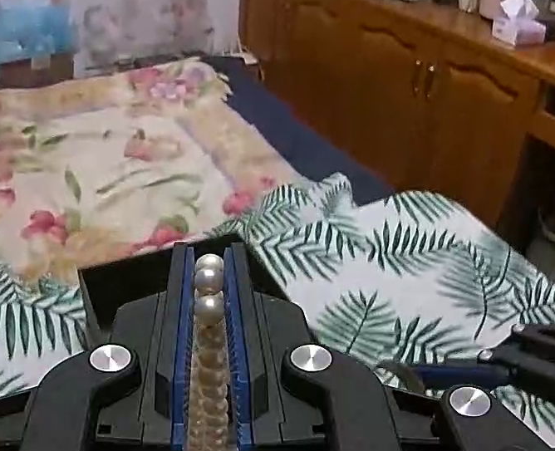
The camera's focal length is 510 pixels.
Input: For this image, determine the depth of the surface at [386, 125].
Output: 66.6 inches
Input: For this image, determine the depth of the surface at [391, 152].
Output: 67.3 inches
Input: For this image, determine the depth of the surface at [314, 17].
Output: 72.0 inches
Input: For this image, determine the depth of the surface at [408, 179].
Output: 66.3 inches
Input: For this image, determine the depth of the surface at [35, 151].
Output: 42.2 inches
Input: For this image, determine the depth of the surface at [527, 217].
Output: 59.2 inches
